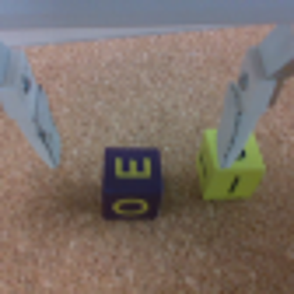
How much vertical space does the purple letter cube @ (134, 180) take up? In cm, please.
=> 3.4
